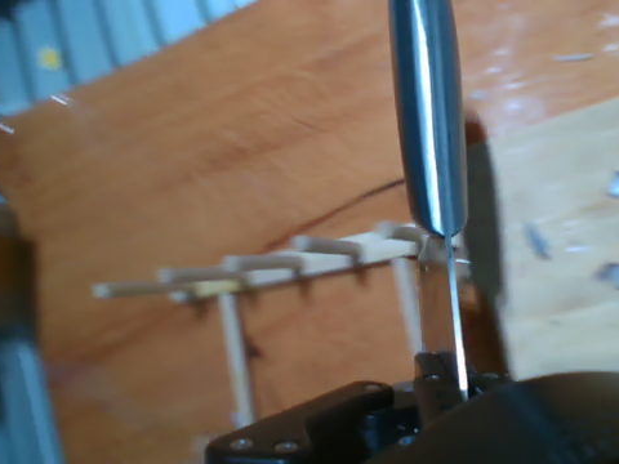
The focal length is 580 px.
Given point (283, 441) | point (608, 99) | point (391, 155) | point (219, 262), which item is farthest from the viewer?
point (219, 262)

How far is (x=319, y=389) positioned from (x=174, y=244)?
159 millimetres

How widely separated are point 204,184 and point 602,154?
277 millimetres

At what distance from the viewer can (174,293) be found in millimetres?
439

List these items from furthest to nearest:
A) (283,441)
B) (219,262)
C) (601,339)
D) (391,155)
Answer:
(219,262), (391,155), (601,339), (283,441)

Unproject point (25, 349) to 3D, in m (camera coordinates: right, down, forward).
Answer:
(-0.238, 0.099, 0.506)

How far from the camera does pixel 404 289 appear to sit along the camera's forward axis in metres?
0.378

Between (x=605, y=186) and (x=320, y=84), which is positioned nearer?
(x=605, y=186)

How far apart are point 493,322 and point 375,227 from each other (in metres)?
0.099

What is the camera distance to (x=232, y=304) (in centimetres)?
42.6

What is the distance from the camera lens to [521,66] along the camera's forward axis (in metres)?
0.367

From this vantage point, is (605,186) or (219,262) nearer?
(605,186)

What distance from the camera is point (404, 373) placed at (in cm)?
38.0

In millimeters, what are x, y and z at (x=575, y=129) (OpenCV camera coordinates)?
(156, -60, 336)

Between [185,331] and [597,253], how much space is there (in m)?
0.293

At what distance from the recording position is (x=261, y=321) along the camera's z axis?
0.424 m

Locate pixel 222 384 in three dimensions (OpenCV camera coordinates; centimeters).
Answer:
(-6.4, 11.2, 43.2)

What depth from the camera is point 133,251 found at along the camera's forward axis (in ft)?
1.548

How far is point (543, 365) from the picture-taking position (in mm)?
333

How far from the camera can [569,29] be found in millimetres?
358

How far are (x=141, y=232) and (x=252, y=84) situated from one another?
0.479 feet

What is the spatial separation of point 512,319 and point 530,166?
9.2cm
